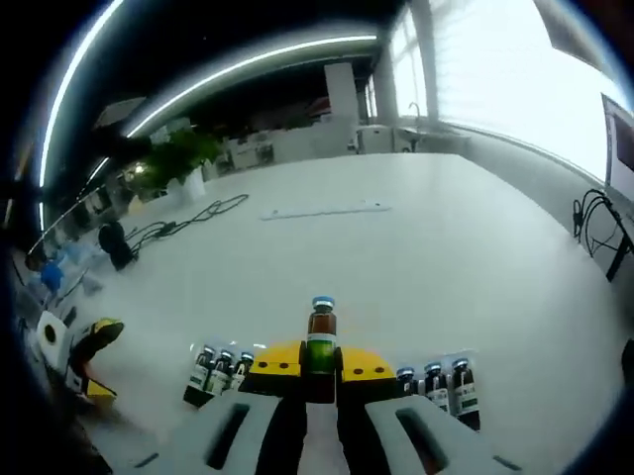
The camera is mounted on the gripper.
depth of point (354, 147)
Roughly is fine.
2586 millimetres.
depth of point (213, 228)
Roughly is fine.
465 millimetres.
depth of point (205, 300)
Roughly is fine.
259 millimetres.
depth of point (341, 215)
Roughly is fine.
415 millimetres.
depth of point (209, 212)
Roughly is fine.
567 millimetres.
depth of point (224, 93)
Roughly is fine.
3273 millimetres.
